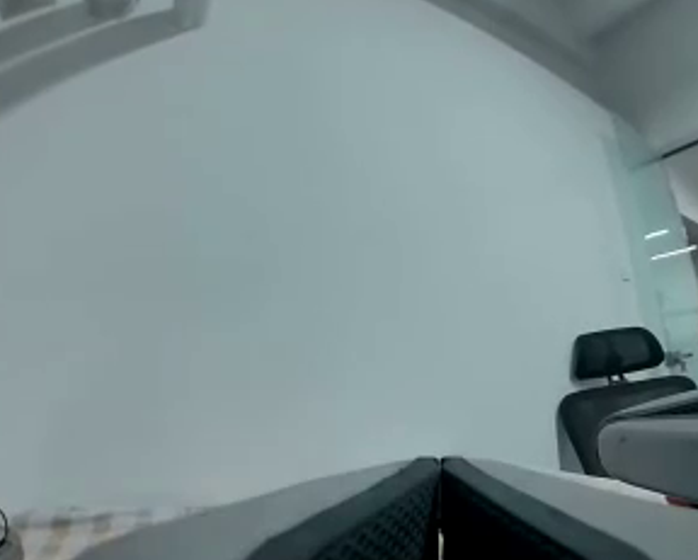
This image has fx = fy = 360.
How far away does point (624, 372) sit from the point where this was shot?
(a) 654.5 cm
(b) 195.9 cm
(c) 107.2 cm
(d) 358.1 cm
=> (c)
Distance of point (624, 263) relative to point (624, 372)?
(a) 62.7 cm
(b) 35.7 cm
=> (a)
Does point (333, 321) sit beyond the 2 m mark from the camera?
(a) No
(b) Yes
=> (a)
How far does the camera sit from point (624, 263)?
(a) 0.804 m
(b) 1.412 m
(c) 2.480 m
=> (b)
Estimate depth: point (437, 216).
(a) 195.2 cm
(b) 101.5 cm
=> (b)
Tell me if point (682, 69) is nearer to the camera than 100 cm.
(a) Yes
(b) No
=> (b)
